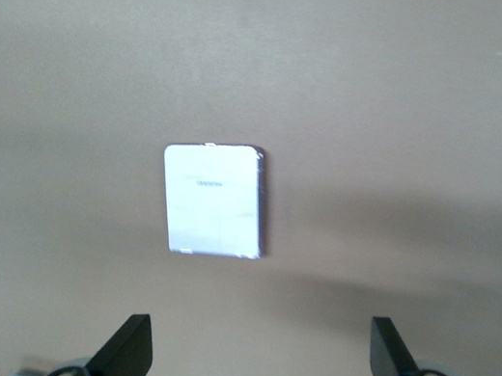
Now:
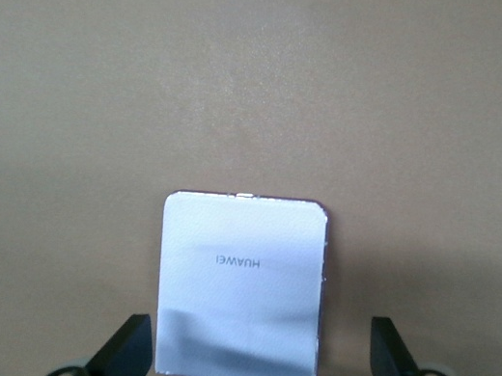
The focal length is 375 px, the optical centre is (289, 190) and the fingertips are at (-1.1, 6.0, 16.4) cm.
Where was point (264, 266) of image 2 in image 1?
[224, 185]
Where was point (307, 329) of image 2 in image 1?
[252, 221]
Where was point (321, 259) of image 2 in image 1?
[256, 179]
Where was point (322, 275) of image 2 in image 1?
[258, 189]
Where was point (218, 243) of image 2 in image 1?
[197, 173]
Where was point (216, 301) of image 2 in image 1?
[199, 207]
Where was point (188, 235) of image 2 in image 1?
[180, 170]
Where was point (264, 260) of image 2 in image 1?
[224, 182]
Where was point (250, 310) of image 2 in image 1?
[218, 211]
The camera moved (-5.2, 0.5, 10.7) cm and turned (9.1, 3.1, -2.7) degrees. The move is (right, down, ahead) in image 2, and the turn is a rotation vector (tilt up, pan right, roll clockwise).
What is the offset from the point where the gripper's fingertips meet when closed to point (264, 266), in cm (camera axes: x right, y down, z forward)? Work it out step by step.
Match in image 1: (224, 185)
Lens distortion: small
With the camera's turn undone = (224, 185) rotated by (-9.1, -3.1, 2.7) degrees = (201, 242)
Disparity in x = 201 - 264 = -63 px
Pixels from centre = 201 - 289 = -88 px
Depth = (focal length * move right - pixels from centre * move ahead) / disparity = (375 * (-5.2) - (-88) * 10.7) / (-63) = (-1950 - (-941.6)) / (-63) = -1008.4 / (-63) = 16.0 cm
Right of the camera = (x - centre x) * depth / focal length = (264 - 289) * 16.0 / 375 = -1.1 cm
Down from the camera = (y - centre y) * depth / focal length = (266 - 190) * 16.0 / 375 = 3.2 cm
Offset = (right, down, depth) - fingertips = (-1.1, 3.2, 16.0) - (-1.1, 6.0, 16.4) = (0.0, -2.8, -0.4) cm
Is that point where the fingertips would close? no
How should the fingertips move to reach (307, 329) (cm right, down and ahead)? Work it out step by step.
Match in image 1: (252, 221)
Lens distortion: small
With the camera's turn undone = (252, 221) rotated by (-9.1, -3.1, 2.7) degrees = (227, 280)
Disparity in x = 227 - 307 = -80 px
Pixels from centre = 227 - 289 = -62 px
Depth = (focal length * move right - pixels from centre * move ahead) / disparity = (375 * (-5.2) - (-62) * 10.7) / (-80) = (-1950 - (-663.4)) / (-80) = -1286.6 / (-80) = 16.1 cm
Right of the camera = (x - centre x) * depth / focal length = (307 - 289) * 16.1 / 375 = 0.8 cm
Down from the camera = (y - centre y) * depth / focal length = (329 - 190) * 16.1 / 375 = 6.0 cm
Offset = (right, down, depth) - fingertips = (0.8, 6.0, 16.1) - (-1.1, 6.0, 16.4) = (1.9, 0.0, -0.3) cm
Is that point where the fingertips would close? yes
